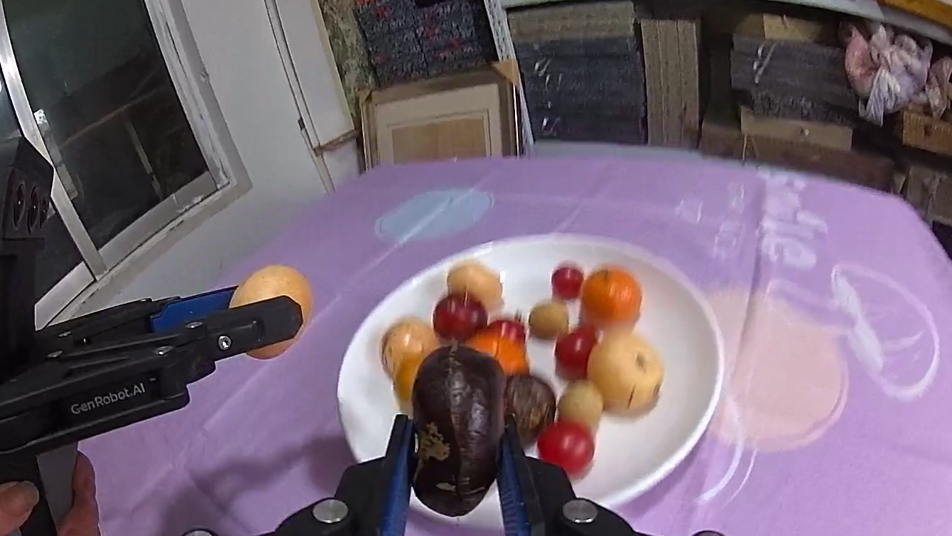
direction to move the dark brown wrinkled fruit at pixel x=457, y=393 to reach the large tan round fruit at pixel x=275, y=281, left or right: left
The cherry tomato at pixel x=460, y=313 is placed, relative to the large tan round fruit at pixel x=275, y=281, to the right in this shot.
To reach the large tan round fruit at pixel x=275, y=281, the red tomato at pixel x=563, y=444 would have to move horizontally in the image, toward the left.
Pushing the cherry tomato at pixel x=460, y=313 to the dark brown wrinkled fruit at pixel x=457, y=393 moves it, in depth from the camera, closer
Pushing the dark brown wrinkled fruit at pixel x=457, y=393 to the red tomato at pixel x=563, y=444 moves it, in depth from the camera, farther
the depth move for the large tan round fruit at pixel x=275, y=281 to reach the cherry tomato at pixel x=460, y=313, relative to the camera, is farther
